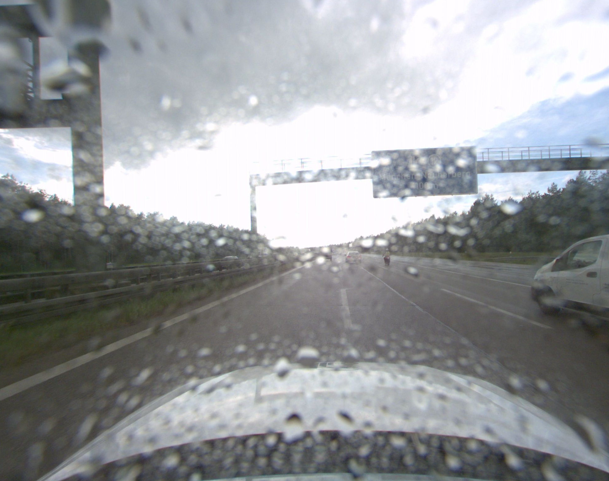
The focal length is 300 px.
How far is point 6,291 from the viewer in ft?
17.0

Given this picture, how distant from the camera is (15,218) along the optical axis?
4810 cm

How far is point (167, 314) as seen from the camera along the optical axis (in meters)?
7.91

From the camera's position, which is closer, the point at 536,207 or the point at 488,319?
the point at 488,319

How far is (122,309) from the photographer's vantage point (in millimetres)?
7381

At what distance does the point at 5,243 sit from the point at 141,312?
53.6 m

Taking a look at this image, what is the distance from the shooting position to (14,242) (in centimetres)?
4620

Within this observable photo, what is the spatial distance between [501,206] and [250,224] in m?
18.6

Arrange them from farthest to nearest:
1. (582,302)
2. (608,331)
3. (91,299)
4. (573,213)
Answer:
(573,213) → (91,299) → (582,302) → (608,331)

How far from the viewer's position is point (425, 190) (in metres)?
21.7

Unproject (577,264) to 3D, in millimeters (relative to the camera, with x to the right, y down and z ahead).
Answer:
(5281, 447, 5329)

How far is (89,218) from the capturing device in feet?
27.6

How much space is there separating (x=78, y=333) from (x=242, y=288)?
27.4 feet

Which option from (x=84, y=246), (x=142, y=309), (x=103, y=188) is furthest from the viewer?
(x=103, y=188)

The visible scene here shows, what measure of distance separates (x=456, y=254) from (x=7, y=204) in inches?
2703

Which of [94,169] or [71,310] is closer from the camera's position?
[71,310]

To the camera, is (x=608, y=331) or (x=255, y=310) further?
(x=255, y=310)

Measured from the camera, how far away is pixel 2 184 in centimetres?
4616

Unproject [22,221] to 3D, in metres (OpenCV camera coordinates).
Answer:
(-41.33, -2.64, 48.36)

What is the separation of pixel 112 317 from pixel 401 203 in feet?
65.4

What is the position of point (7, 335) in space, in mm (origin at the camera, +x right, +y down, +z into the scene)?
(-4554, 1460, 5028)

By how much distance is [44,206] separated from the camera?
56327mm

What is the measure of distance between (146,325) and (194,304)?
8.35 ft
